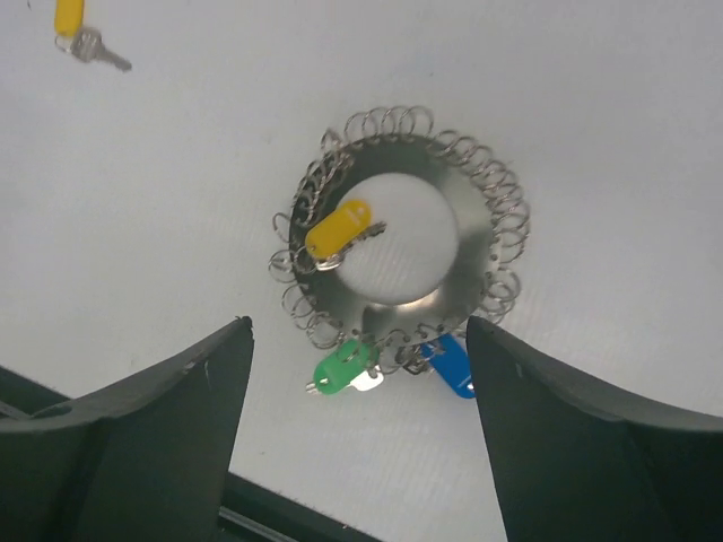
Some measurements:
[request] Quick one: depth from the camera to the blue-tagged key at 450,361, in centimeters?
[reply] The blue-tagged key at 450,361 sits about 27.8 cm away.
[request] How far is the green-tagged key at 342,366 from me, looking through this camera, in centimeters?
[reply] 29.0 cm or so.
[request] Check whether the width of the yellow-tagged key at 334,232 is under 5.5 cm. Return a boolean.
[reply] true
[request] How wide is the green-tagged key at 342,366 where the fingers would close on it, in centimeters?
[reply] About 2.1 cm across.
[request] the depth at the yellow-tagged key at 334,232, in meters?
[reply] It's 0.289 m away.
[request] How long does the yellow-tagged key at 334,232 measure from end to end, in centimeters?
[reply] Looks like 5.0 cm.
